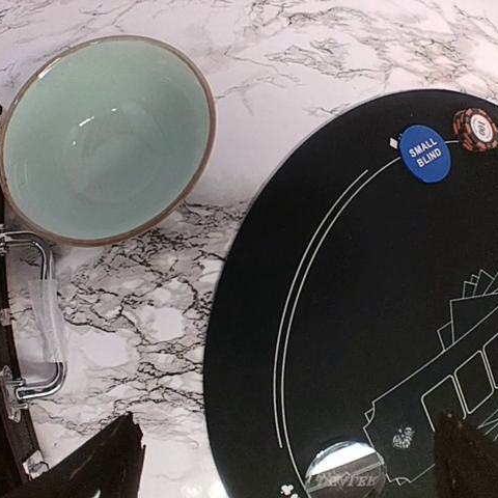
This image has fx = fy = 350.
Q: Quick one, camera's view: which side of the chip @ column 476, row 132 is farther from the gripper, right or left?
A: Right.
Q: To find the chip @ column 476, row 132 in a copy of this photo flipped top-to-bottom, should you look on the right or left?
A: Right.
